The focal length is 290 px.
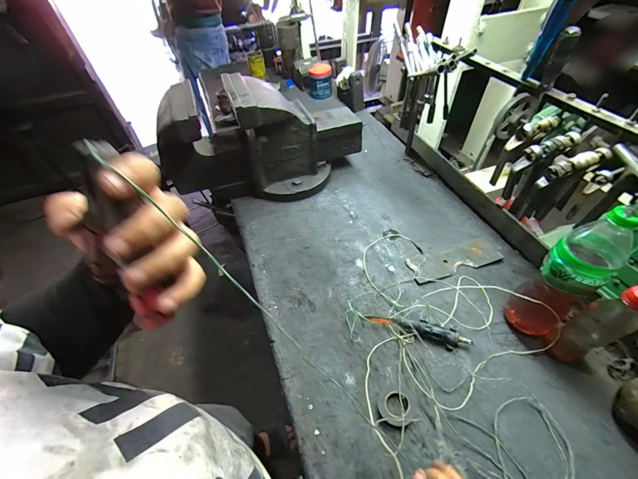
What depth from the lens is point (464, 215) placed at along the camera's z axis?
748mm

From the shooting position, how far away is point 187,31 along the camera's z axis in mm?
1852

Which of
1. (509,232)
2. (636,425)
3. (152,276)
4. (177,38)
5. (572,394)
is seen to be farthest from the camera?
(177,38)

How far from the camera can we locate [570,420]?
44.4 cm

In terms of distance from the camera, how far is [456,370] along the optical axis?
501 millimetres

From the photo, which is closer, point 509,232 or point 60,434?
point 60,434

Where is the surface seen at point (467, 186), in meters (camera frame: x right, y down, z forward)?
(0.385, -0.138, 0.747)

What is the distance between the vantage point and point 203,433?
0.784 ft

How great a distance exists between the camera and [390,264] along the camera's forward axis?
2.141ft

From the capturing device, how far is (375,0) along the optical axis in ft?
4.13

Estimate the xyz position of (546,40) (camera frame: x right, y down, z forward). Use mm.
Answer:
(348, -304, 439)

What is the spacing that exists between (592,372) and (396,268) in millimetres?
366

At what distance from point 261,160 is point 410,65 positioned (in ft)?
1.32

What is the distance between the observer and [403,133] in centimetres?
100.4

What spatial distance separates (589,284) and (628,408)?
0.20 meters

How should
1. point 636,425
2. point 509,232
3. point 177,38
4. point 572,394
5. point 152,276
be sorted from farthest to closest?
point 177,38, point 509,232, point 572,394, point 636,425, point 152,276

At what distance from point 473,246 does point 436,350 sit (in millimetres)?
277

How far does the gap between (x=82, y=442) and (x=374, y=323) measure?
0.45 m

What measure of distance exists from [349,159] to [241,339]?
0.99 m

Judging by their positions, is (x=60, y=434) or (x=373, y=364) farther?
(x=373, y=364)

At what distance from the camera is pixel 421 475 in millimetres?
330

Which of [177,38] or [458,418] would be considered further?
[177,38]

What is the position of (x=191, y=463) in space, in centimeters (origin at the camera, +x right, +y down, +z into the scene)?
(-9.5, 16.6, 21.4)
